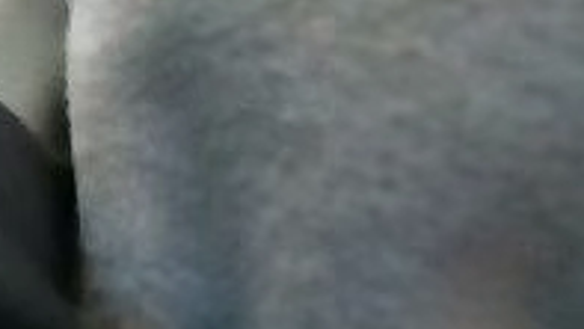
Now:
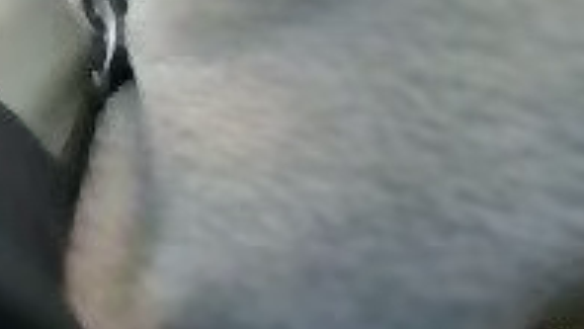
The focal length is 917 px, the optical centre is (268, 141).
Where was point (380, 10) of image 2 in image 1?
out of view
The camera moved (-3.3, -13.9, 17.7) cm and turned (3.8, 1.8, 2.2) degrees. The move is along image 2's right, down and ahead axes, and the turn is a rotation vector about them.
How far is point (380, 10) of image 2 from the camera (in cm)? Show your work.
In image 1: out of view, so can't triangulate
Depth by eye ≈ 7.3 cm
